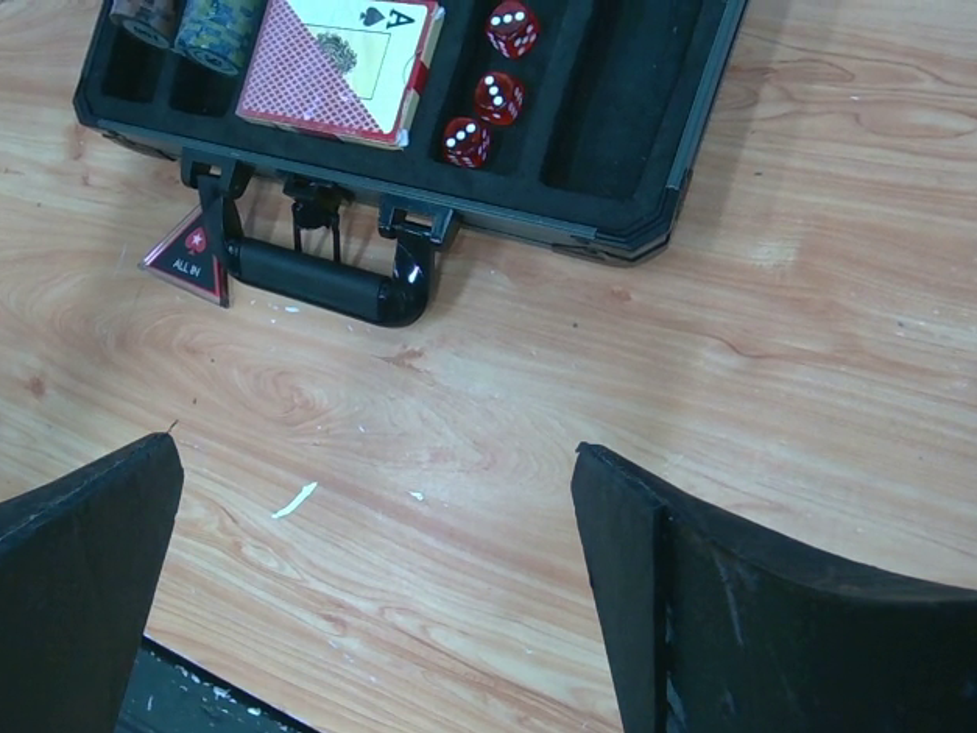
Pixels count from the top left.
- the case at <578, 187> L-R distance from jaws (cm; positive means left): -8
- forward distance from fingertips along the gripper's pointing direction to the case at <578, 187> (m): 0.17
